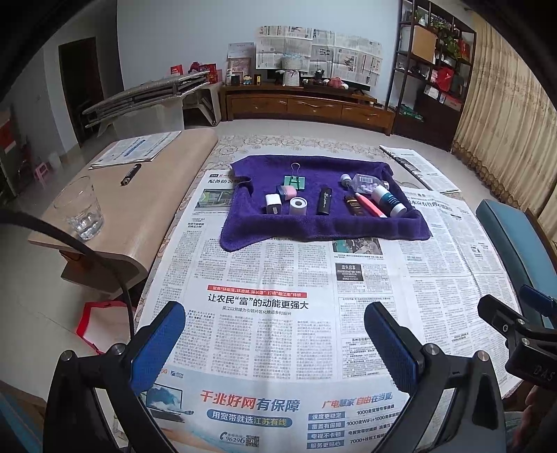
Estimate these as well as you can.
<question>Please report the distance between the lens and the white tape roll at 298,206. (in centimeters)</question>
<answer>34.3 centimeters</answer>
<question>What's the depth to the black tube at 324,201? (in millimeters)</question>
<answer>382 millimeters</answer>
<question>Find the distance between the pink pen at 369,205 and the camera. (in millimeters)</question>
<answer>382 millimeters</answer>
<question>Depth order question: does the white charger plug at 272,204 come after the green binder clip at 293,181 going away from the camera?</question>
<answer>nope</answer>
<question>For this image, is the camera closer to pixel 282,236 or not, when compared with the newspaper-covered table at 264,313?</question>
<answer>nope</answer>
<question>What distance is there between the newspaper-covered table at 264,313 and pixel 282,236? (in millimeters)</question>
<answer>132 millimeters</answer>
